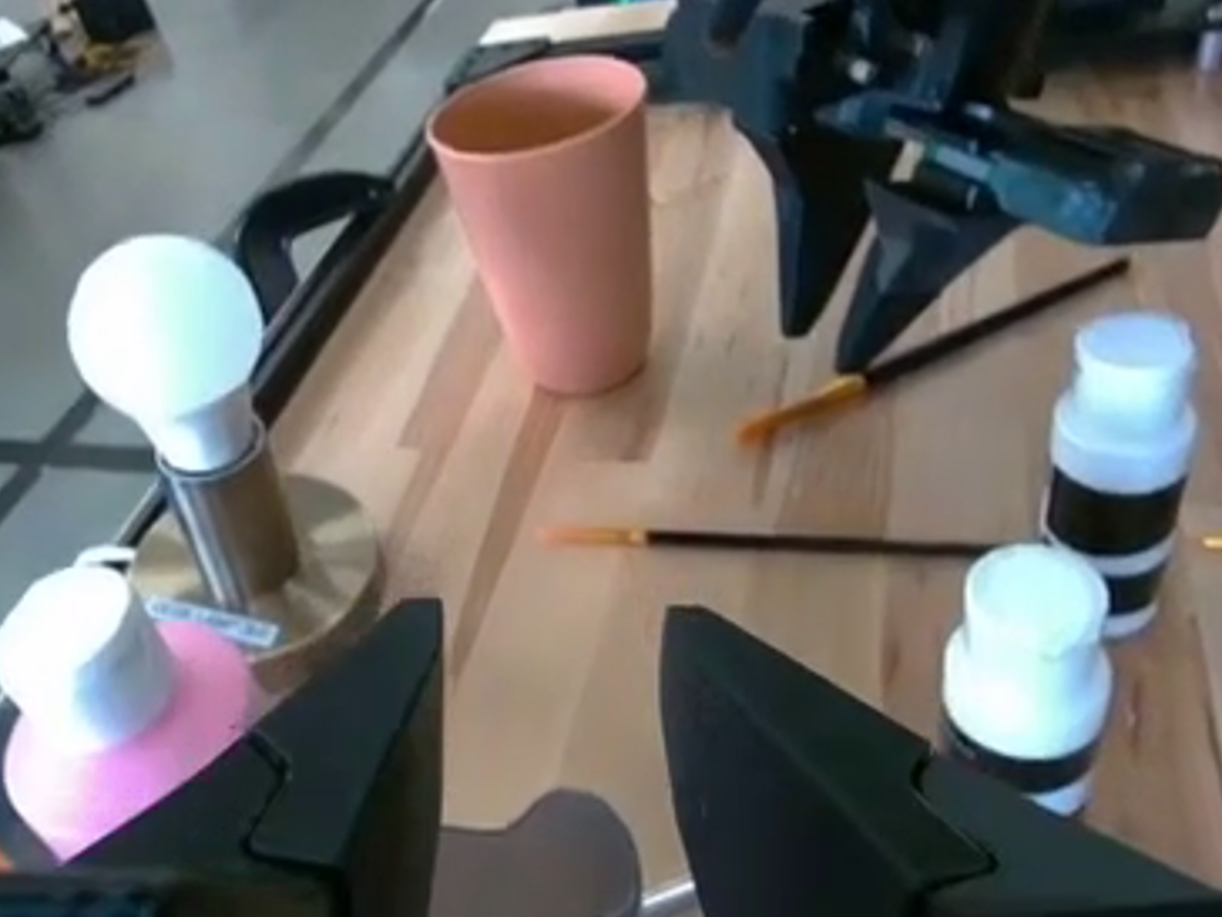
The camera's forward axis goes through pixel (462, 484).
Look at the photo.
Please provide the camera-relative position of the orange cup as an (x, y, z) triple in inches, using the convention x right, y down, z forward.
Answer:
(1.2, -4.2, 15.7)
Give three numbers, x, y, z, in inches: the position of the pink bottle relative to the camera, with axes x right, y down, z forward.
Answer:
(-2.3, 1.5, 7.7)
